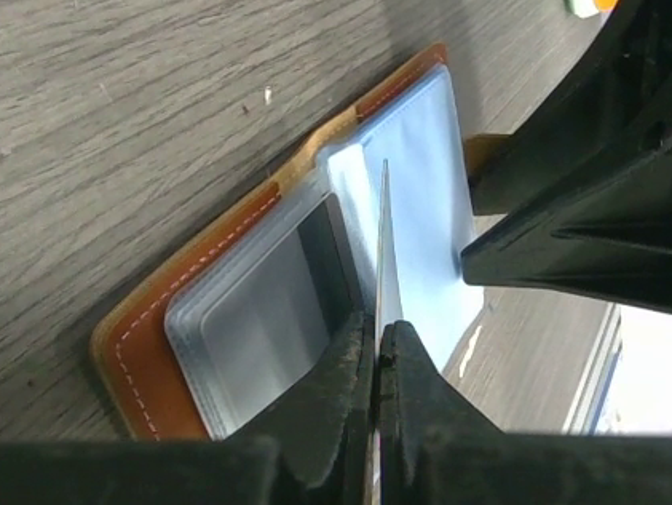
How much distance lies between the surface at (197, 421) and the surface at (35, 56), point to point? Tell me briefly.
0.072 metres

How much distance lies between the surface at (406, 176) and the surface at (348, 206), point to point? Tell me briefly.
0.030 metres

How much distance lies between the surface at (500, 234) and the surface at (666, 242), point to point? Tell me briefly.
0.050 metres

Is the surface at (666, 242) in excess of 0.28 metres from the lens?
No

